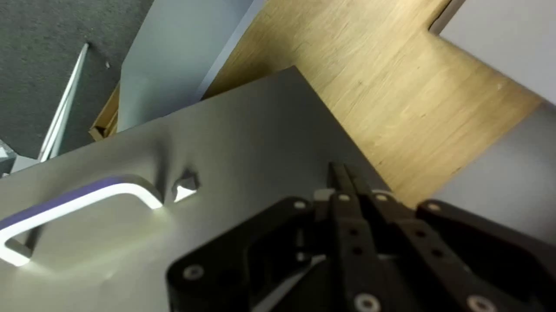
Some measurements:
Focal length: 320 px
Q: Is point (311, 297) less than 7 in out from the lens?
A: yes
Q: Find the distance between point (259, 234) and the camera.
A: The camera is 101 mm from point (259, 234).
